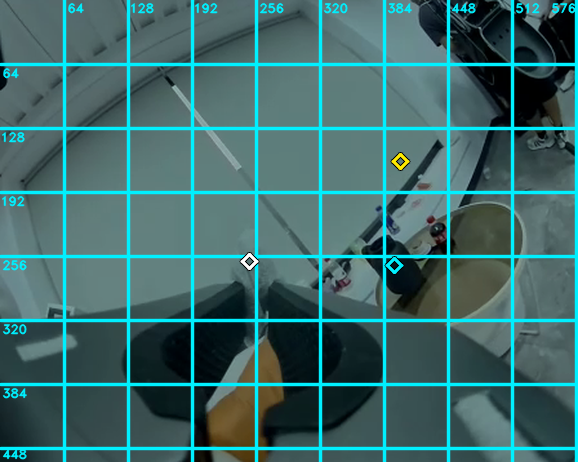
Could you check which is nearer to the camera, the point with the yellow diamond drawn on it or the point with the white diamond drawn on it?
the point with the white diamond drawn on it
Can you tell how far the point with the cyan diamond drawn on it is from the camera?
~0.66 m
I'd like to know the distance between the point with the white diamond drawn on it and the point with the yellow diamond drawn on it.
~1.75 m
